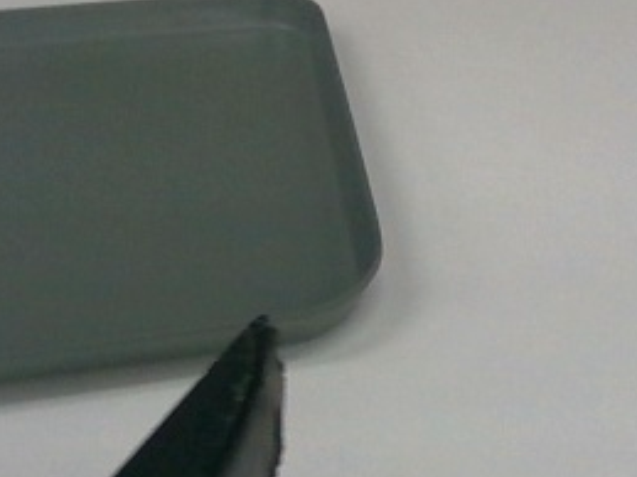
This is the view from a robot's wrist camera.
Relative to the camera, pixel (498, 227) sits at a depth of 36.7 cm.
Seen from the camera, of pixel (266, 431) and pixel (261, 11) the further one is pixel (261, 11).
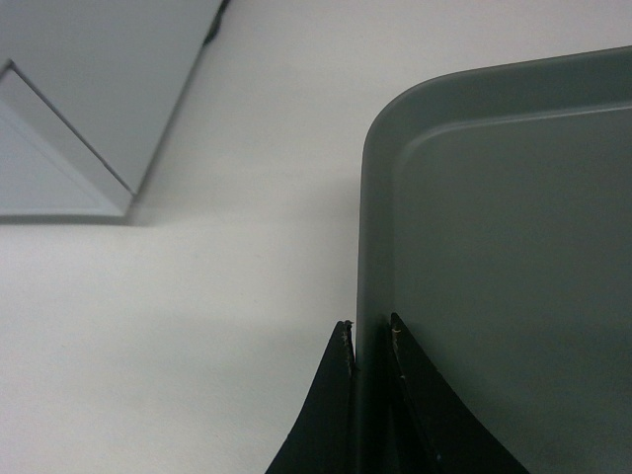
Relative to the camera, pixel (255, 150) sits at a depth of 24.2 cm.
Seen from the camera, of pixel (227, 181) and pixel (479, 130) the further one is pixel (227, 181).
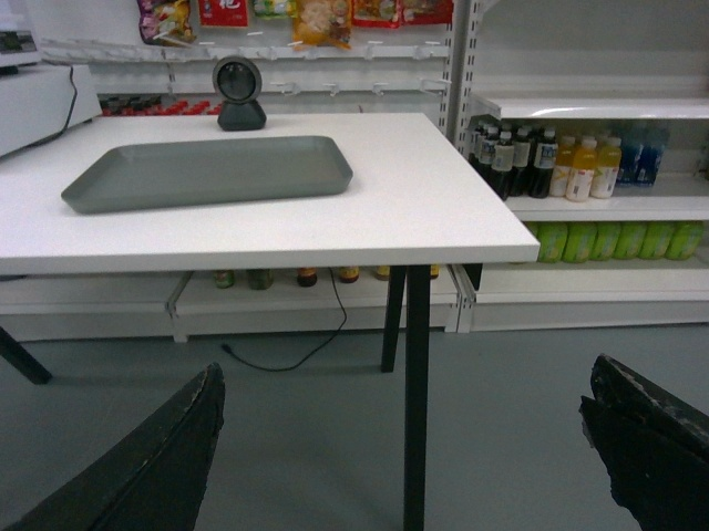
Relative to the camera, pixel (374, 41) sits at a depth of 140.1 cm.
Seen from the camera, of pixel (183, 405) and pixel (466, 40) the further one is pixel (466, 40).
